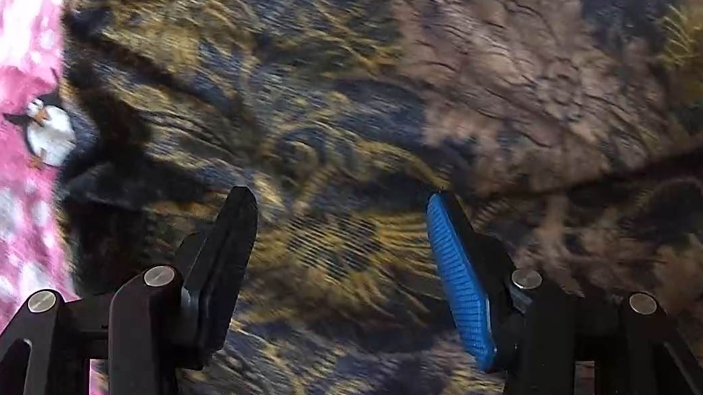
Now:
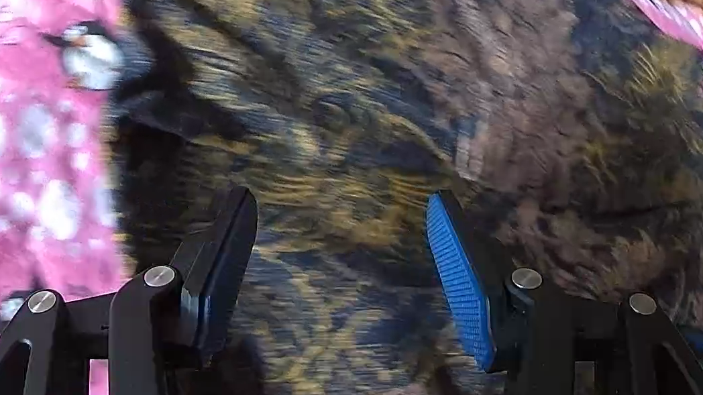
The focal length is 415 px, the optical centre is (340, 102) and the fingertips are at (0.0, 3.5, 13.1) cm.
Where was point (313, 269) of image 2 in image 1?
[283, 340]
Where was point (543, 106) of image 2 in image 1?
[558, 101]
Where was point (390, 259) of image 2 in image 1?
[372, 320]
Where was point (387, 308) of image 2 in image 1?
[367, 378]
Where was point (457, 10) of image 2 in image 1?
[436, 9]
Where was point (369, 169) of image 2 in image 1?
[345, 214]
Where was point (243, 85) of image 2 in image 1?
[194, 142]
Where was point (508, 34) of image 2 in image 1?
[502, 25]
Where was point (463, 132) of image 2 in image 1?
[461, 148]
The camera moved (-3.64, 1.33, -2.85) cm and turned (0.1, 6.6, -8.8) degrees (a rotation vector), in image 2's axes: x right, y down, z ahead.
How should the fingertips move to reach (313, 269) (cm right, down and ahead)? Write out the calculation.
Same point in image 1: (283, 340)
Lens distortion: too large to triangulate
Depth by eye ≈ 15.4 cm
Right of the camera ≈ -1.1 cm
Down from the camera ≈ 6.6 cm
Offset = (right, down, depth) - fingertips = (-1.1, 6.6, 15.4) - (0.0, 3.5, 13.1) = (-1.1, 3.1, 2.3) cm
Would closing now pinch that exact spot? no
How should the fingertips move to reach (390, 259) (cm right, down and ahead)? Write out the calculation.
Same point in image 1: (372, 320)
Lens distortion: significant, but it mostly cancels in the depth
Corrected for the turn = (372, 320) rotated by (-0.1, -6.6, 8.8) degrees = (290, 320)
Shift in x = 290 - 390 = -100 px
Pixels from centre = 290 - 340 = -50 px
Depth = (focal length * move right - pixels from centre * move ahead) / shift = (415 * (-3.64) - (-50) * (-2.85)) / (-100) = (-1510.6 - 142.5) / (-100) = -1653.1 / (-100) = 16.5 cm
Right of the camera ≈ 2.1 cm
Down from the camera ≈ 6.7 cm
Offset = (right, down, depth) - fingertips = (2.1, 6.7, 16.5) - (0.0, 3.5, 13.1) = (2.1, 3.2, 3.4) cm
Would closing now pinch that exact spot? no
